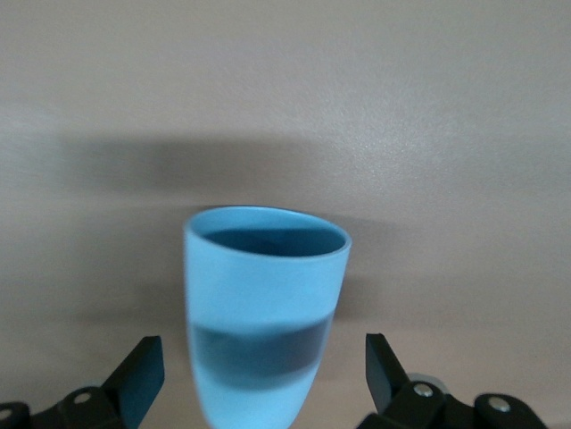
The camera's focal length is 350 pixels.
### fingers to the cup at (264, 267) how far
4.5 cm

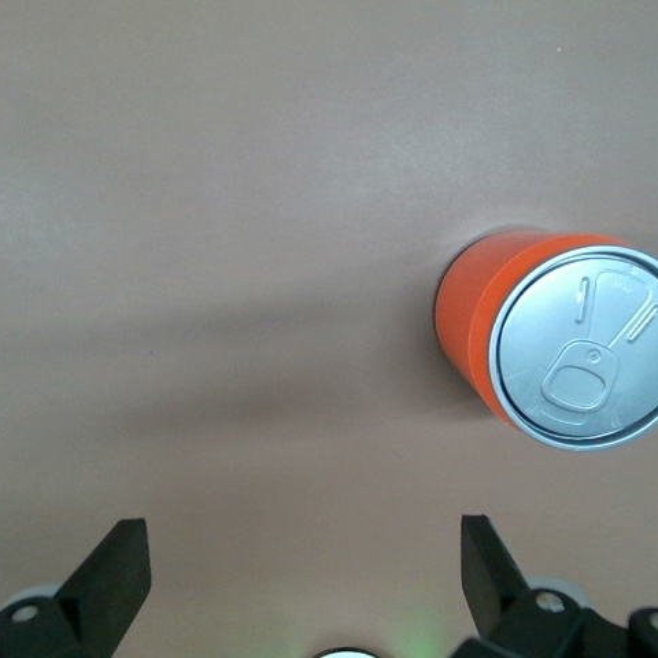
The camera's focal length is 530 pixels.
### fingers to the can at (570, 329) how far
32.2 cm

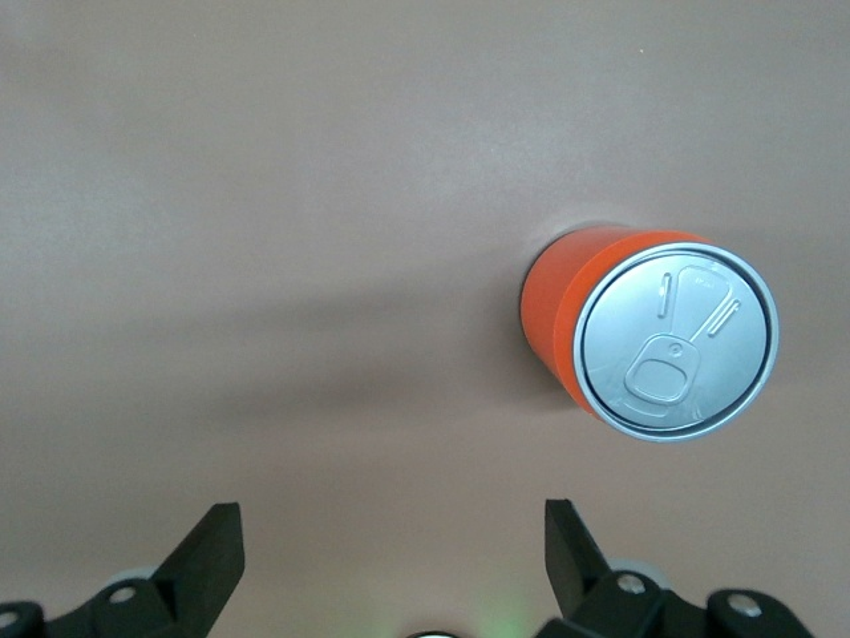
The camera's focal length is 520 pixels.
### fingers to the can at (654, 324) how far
32.1 cm

